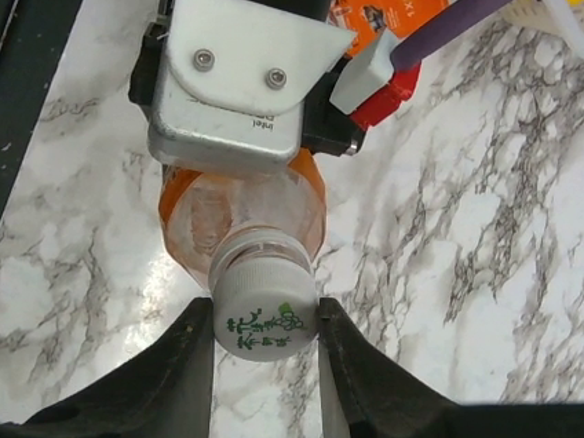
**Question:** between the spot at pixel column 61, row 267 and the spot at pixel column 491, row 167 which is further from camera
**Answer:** The spot at pixel column 491, row 167

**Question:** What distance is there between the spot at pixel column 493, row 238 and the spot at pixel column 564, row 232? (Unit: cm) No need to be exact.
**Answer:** 8 cm

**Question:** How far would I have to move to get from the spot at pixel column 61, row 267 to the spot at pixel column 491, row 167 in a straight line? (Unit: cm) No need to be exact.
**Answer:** 37 cm

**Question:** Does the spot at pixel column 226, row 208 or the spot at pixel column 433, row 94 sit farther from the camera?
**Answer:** The spot at pixel column 433, row 94

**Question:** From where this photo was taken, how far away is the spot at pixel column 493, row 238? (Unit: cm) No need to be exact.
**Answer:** 50 cm

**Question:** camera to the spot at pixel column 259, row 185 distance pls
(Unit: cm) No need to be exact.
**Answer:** 16 cm

